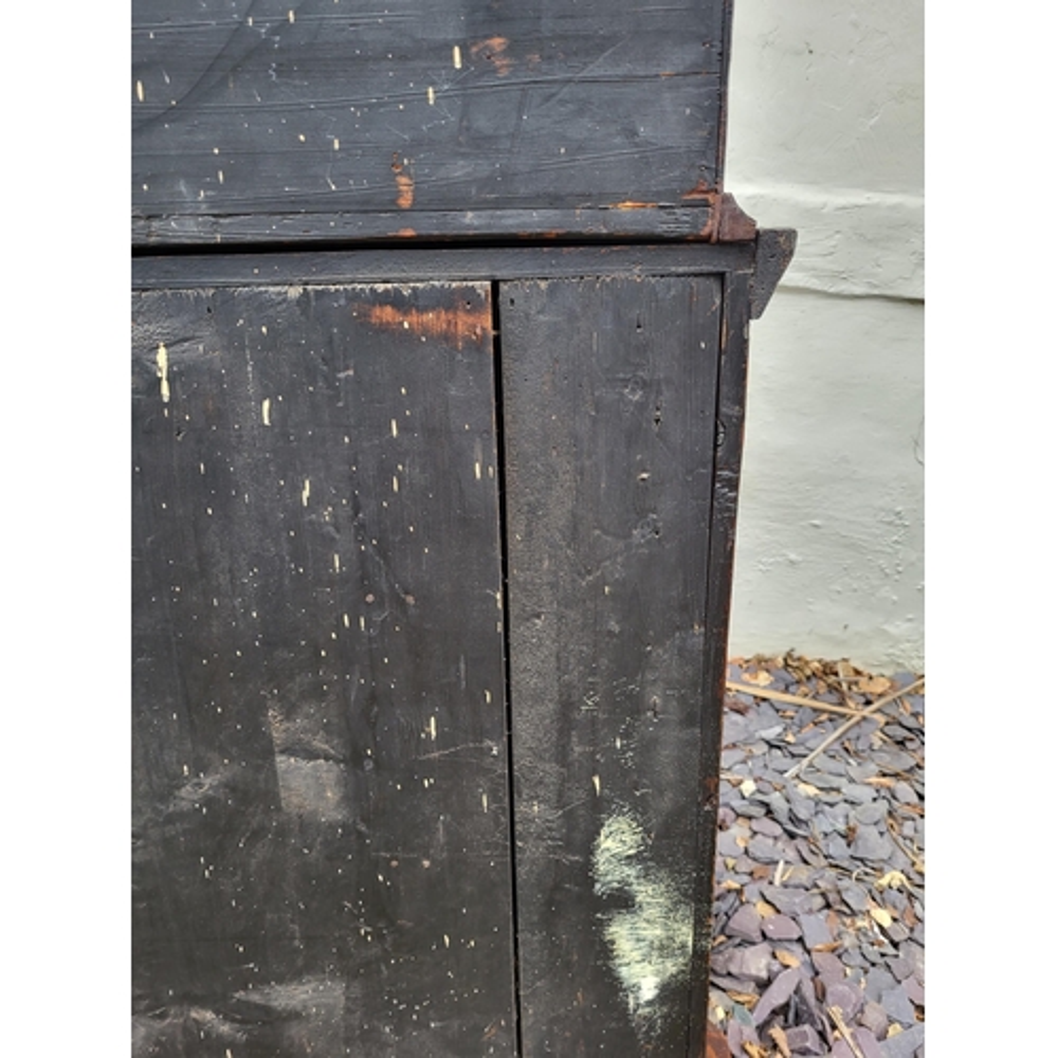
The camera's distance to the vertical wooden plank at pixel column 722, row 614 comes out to 104.5 centimetres.
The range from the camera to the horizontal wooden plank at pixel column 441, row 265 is 96.3 centimetres.
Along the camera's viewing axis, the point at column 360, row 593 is 103.8 centimetres out.
